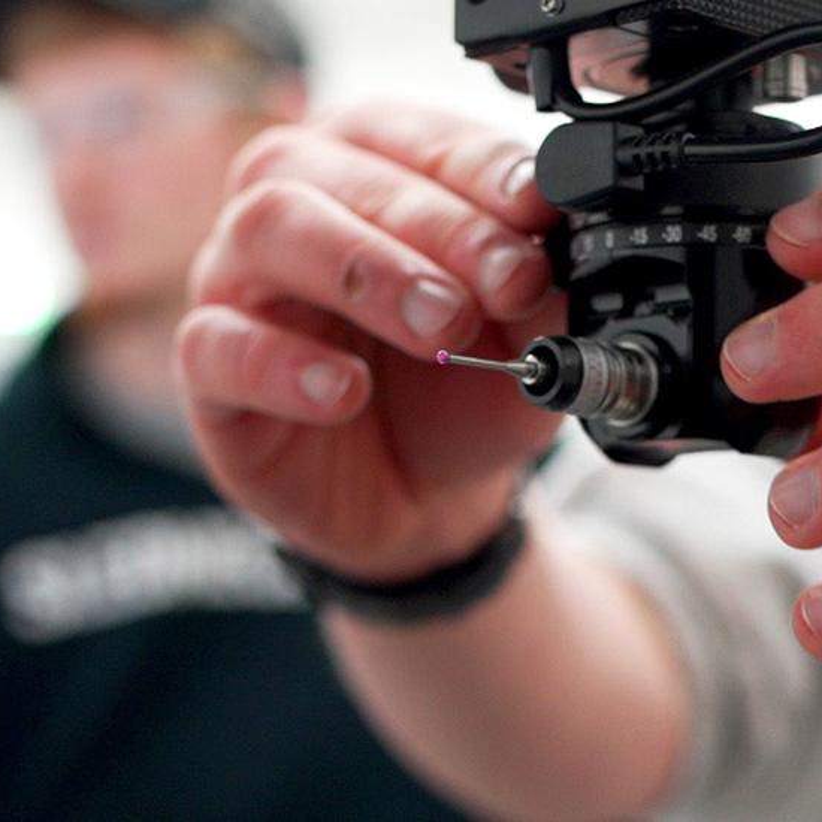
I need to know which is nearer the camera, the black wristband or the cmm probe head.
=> the cmm probe head
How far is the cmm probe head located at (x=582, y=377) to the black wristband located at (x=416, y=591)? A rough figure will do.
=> roughly 6 inches
